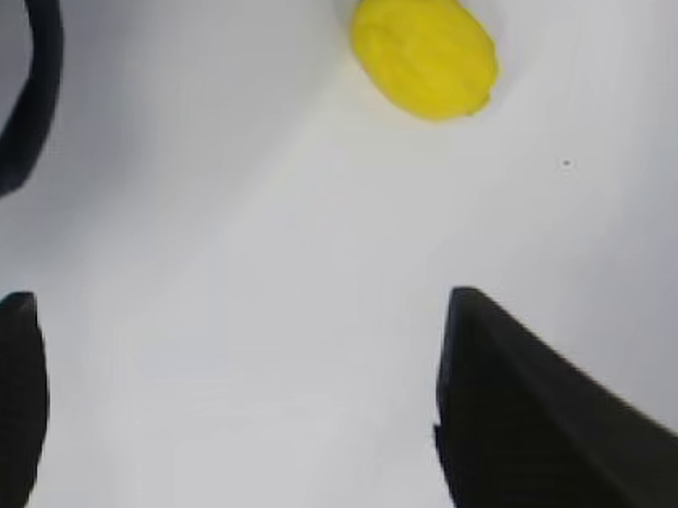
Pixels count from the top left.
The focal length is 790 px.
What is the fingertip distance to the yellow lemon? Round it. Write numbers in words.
twenty-two centimetres
